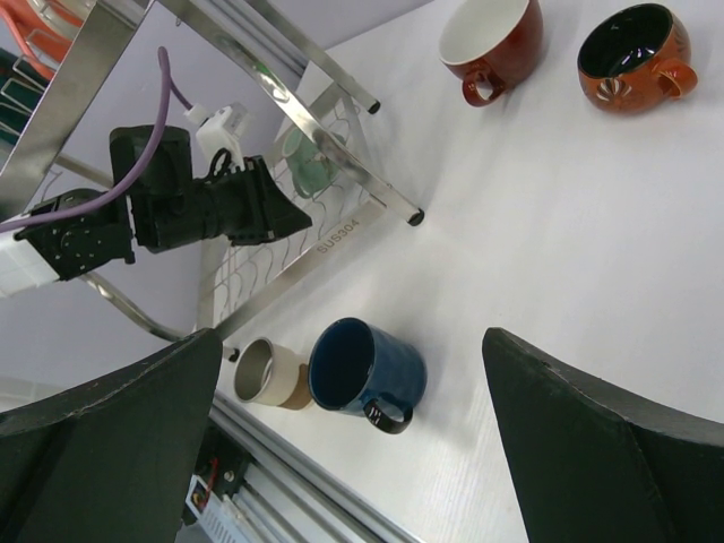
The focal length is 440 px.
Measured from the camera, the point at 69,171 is 29.6 inches away.
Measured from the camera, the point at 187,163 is 16.4 inches away.
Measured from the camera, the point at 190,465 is 4.8 inches away.
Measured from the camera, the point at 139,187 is 15.9 inches away.
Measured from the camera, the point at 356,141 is 22.9 inches away.
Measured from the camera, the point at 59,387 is 30.7 inches away.
